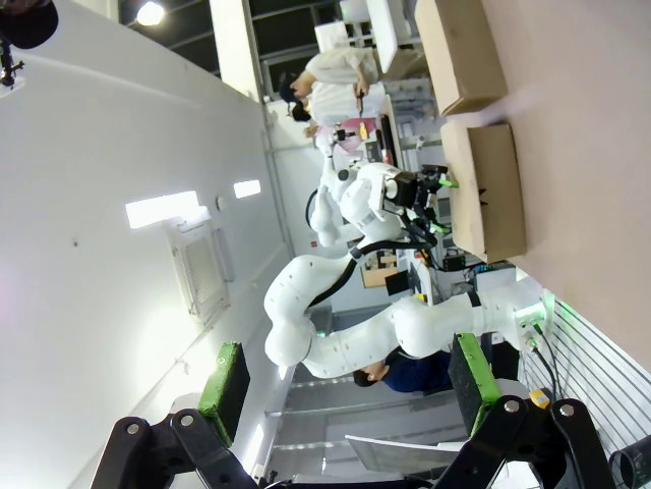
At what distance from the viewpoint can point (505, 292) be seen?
86.1 centimetres

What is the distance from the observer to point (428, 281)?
2422mm

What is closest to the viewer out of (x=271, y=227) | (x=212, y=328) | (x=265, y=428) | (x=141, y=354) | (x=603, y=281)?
(x=603, y=281)

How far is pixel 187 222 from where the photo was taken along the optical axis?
2917 mm

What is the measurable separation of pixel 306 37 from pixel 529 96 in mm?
6198

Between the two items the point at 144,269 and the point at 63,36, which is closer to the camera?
the point at 63,36

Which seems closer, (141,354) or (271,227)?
(141,354)

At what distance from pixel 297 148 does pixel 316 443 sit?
4472mm

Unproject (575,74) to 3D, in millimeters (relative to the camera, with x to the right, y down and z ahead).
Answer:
(302, -215, 340)

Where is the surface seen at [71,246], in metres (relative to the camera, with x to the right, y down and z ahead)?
(-1.296, -0.035, 1.598)

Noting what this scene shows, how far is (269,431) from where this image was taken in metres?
3.636

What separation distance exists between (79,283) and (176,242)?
1096mm

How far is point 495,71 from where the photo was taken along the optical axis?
0.539 m

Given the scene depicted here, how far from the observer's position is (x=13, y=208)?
121.7cm

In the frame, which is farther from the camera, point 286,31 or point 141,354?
point 286,31

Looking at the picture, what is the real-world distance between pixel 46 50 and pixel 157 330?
6.117 ft

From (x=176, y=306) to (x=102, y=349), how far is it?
2.849ft

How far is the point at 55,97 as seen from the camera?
147.3cm

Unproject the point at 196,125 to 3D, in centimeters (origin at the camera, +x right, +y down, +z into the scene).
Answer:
(-124.0, -122.9, 331.8)

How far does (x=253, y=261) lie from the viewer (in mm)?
4384

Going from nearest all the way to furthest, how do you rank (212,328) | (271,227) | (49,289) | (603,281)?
(603,281) < (49,289) < (212,328) < (271,227)

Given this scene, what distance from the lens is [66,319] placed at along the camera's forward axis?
1491mm

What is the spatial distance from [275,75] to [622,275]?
249.92 inches
